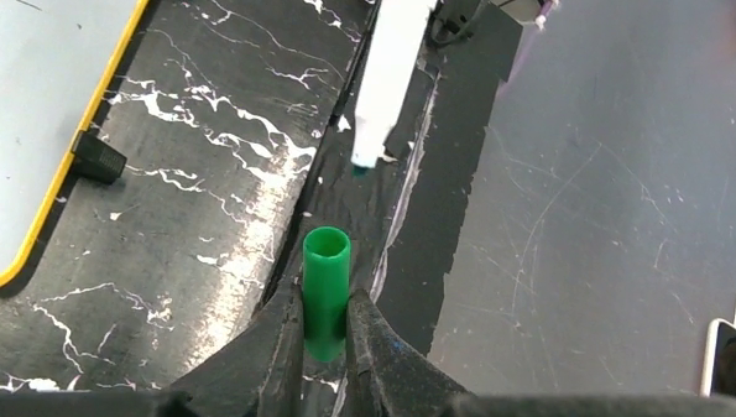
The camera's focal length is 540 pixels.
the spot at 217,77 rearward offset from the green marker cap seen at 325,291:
21.6 cm.
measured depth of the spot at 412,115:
41.2 cm.
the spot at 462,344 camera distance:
38.6 cm.
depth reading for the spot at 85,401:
3.2 cm.
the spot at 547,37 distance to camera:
50.0 cm.
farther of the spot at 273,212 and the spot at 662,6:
The spot at 662,6.
